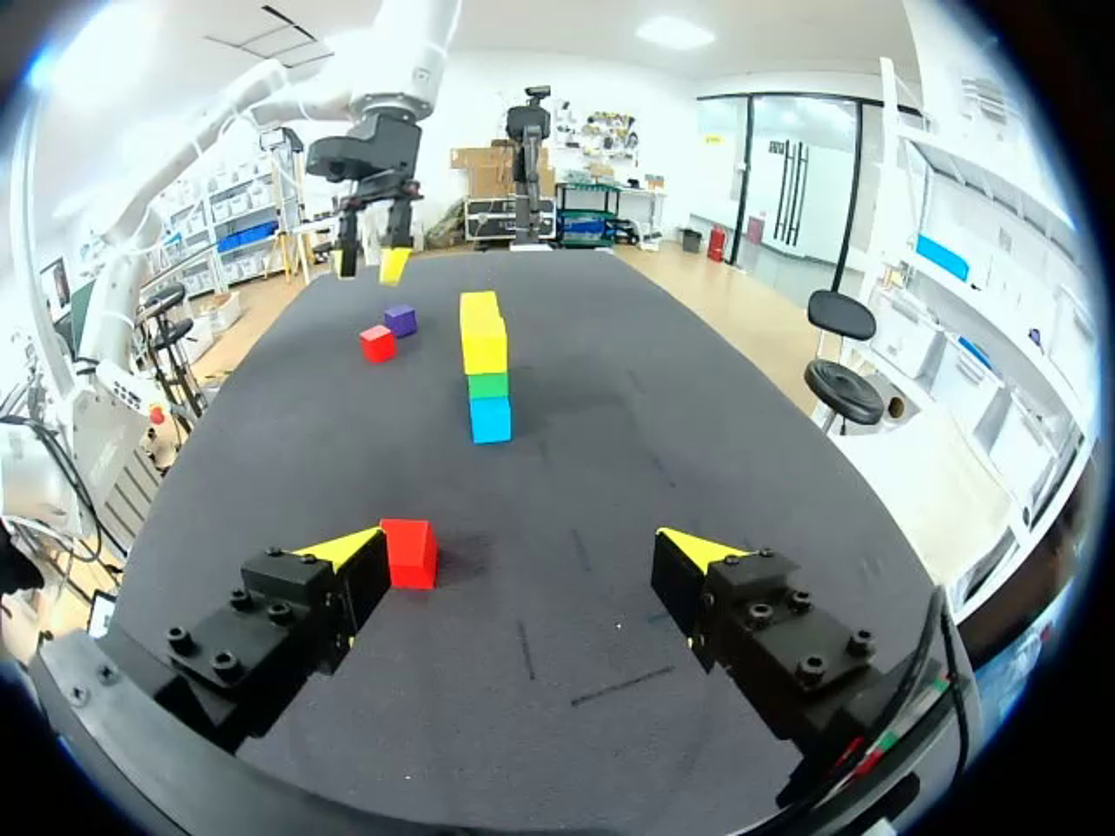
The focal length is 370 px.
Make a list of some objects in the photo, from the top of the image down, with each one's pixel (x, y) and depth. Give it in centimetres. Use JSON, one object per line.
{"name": "black trash can", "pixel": [692, 239], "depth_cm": 425.8}
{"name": "yellow cube", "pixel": [483, 305], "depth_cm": 28.8}
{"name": "purple cube", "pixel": [399, 319], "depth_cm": 42.3}
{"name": "red cube", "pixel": [378, 343], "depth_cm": 37.9}
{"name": "yellow cube", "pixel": [485, 345], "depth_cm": 25.1}
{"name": "green cube", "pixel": [488, 385], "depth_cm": 26.8}
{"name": "blue cube", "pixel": [490, 418], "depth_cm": 28.1}
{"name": "red cube", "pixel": [412, 546], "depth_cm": 18.1}

